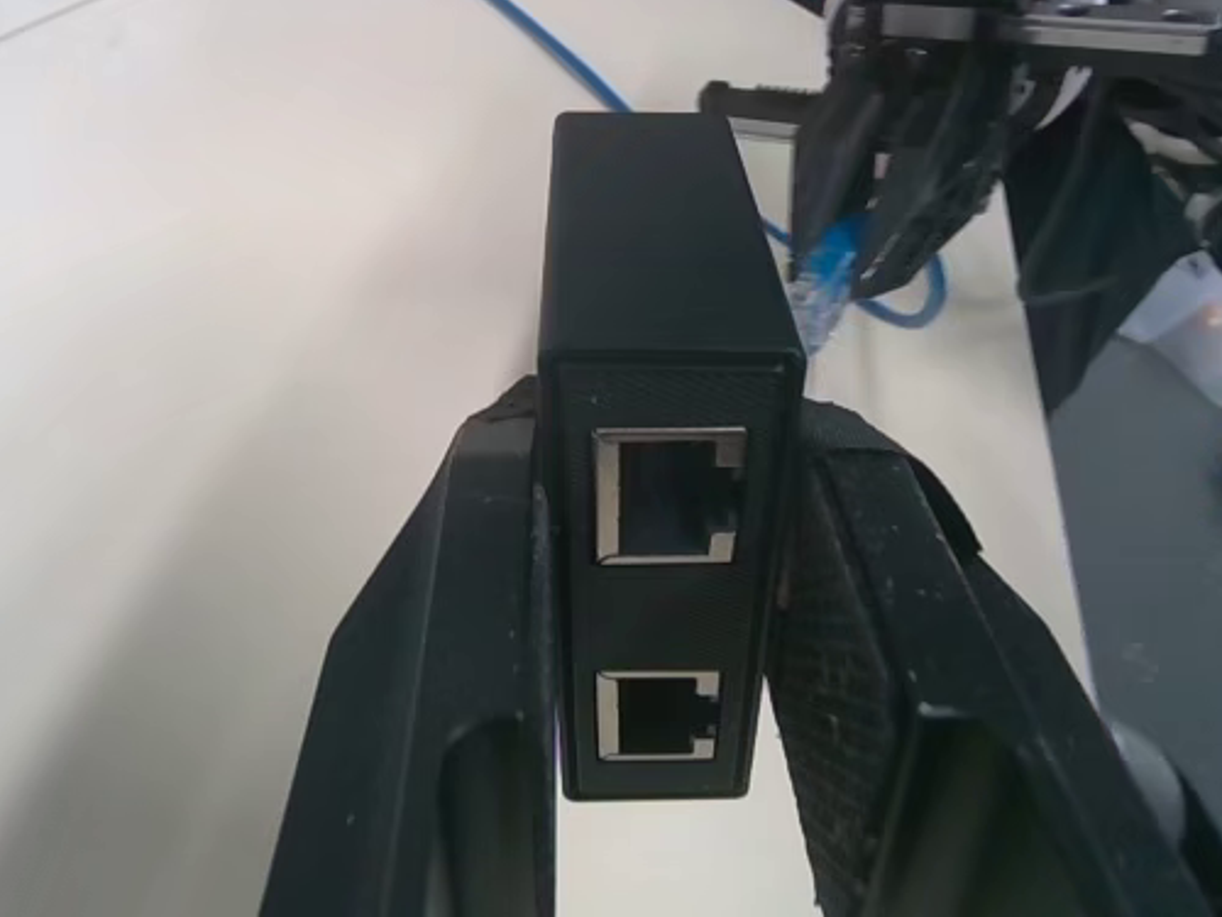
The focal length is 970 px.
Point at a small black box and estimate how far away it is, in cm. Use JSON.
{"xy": [673, 360], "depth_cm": 7.4}
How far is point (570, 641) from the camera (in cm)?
8.5
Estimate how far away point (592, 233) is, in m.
0.09
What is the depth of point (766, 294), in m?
0.08
